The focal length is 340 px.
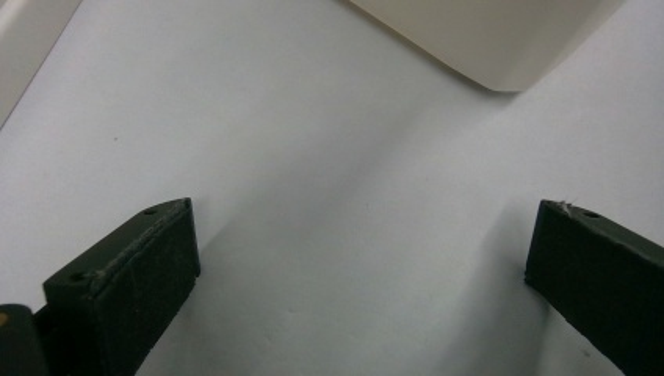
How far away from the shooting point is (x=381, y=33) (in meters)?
0.139

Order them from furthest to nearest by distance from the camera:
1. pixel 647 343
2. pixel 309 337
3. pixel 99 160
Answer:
pixel 99 160, pixel 309 337, pixel 647 343

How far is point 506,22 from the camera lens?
9.6 centimetres

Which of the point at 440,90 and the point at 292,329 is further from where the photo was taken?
the point at 440,90

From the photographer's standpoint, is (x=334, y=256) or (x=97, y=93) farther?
(x=97, y=93)

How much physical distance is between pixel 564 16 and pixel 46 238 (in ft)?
0.523

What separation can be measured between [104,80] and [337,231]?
10.6 cm

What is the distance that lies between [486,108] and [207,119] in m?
0.101

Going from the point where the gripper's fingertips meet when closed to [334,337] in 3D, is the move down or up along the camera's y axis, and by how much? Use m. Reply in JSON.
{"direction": "down", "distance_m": 0.033}

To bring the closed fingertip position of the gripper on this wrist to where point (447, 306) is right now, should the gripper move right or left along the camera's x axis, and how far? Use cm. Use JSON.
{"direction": "right", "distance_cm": 2.3}

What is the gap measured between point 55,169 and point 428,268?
0.406ft

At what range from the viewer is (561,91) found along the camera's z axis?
0.128m

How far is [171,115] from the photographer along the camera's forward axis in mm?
121

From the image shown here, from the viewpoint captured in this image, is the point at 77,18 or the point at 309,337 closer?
the point at 309,337

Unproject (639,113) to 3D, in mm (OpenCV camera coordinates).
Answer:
(113, -28, 124)

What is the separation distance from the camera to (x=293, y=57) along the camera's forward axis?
133 millimetres

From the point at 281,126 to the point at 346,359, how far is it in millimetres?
77

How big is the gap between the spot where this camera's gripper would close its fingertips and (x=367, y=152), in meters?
0.020

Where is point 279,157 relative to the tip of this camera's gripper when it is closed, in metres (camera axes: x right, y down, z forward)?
(-0.027, -0.018, 0.001)

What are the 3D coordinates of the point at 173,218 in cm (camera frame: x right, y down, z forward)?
(-3.6, 0.7, 7.6)

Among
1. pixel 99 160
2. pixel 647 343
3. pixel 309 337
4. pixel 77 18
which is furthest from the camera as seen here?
pixel 77 18

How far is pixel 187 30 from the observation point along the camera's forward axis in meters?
0.139

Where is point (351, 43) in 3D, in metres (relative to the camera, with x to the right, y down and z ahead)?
(0.008, -0.059, 0.137)

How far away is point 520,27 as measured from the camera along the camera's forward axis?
0.309 feet

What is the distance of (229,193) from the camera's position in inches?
4.28

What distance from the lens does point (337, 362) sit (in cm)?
8.9

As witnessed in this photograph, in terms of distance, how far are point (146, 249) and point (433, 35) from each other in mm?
109
